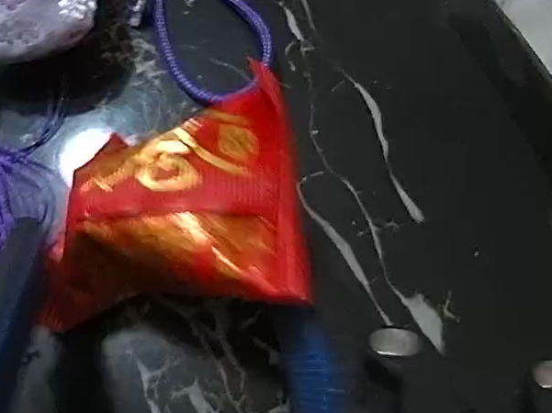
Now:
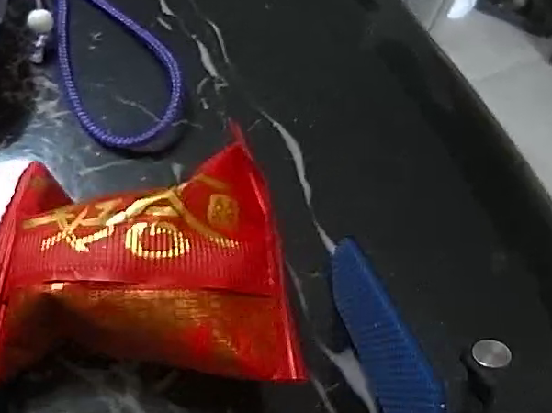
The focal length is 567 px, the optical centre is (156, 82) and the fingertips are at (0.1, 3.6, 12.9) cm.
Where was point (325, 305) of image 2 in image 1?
[399, 253]
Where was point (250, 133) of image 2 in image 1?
[333, 93]
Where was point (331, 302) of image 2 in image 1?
[404, 251]
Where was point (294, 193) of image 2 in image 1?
[372, 148]
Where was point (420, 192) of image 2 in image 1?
[487, 154]
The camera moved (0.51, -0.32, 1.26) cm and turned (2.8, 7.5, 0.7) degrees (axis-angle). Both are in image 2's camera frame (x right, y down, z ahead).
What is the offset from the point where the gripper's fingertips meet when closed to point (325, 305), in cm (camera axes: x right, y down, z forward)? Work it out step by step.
In image 1: (399, 253)
Lens distortion: too large to triangulate
Depth ≈ 11.5 cm
Right of the camera ≈ 3.8 cm
Down from the camera ≈ 4.9 cm
From the fingertips = (right, down, depth) − fingertips = (3.8, 4.9, 11.5) − (0.1, 3.6, 12.9) = (3.7, 1.3, -1.4) cm
Would the fingertips close on that exact spot? maybe
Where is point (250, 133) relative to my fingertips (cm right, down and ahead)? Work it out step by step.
In image 1: (333, 93)
Lens distortion: small
Corrected for the turn = (333, 93) rotated by (-2.8, -7.5, -0.7) degrees = (255, 118)
Shift in y = 118 − 133 = -15 px
Pixels from centre = 118 − 82 = 36 px
Depth = (focal length × move down − pixels from centre × move ahead) / shift = (567 × (-0.32) − 36 × 1.26) / (-15) = (-181.44 − 45.36) / (-15) = -226.8 / (-15) = 15.1 cm
Right of the camera = (x − centre x) × depth / focal length = (250 − 156) × 15.1 / 567 = 2.5 cm
Down from the camera = (y − centre y) × depth / focal length = (133 − 82) × 15.1 / 567 = 1.4 cm
From the fingertips = (right, down, depth) − fingertips = (2.5, 1.4, 15.1) − (0.1, 3.6, 12.9) = (2.4, -2.2, 2.2) cm
Would the fingertips close on that exact spot? no
